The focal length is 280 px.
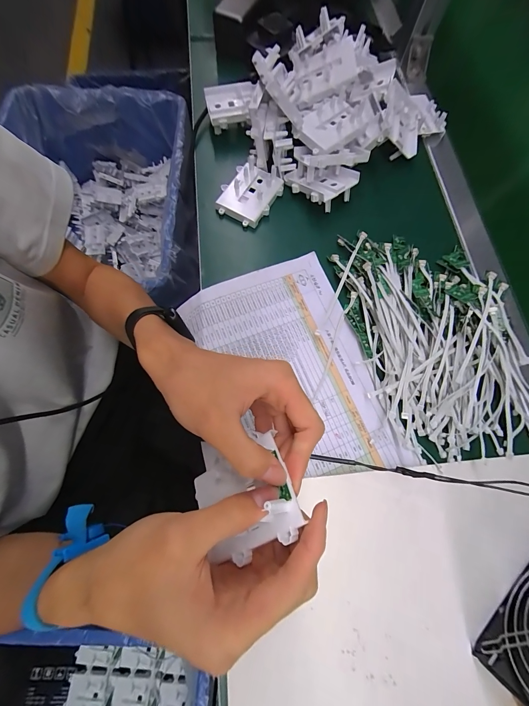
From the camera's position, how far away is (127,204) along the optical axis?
2.435ft

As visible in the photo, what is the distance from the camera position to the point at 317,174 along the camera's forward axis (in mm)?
371

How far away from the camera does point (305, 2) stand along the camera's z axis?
52.2cm

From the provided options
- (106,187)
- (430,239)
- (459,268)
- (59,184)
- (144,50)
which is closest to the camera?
(59,184)

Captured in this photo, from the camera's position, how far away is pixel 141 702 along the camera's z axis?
1.649ft

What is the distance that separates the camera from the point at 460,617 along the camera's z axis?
0.253 metres

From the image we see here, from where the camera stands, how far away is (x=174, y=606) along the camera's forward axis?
5.44 inches

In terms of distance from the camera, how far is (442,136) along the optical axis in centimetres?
41.5

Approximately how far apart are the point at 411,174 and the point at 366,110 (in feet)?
0.340

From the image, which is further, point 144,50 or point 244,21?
point 144,50

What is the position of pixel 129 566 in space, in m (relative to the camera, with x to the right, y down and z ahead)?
(-0.072, 0.114, 0.150)

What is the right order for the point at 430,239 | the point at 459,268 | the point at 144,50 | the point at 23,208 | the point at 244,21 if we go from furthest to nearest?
the point at 144,50, the point at 244,21, the point at 430,239, the point at 459,268, the point at 23,208

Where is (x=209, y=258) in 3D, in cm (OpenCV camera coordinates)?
(-6.8, -11.9, 35.3)

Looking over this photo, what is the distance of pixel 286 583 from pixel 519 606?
0.799 ft

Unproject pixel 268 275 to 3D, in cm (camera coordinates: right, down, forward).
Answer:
(0.5, -9.6, 34.8)

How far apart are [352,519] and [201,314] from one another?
0.881 ft

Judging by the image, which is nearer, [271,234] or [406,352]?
[406,352]

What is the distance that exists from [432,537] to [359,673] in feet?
0.422

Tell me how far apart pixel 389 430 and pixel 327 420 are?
67 mm

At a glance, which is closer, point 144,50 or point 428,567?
point 428,567

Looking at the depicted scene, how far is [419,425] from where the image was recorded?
29.8 cm

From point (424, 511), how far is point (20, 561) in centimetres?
37.1

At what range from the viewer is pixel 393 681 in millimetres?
240
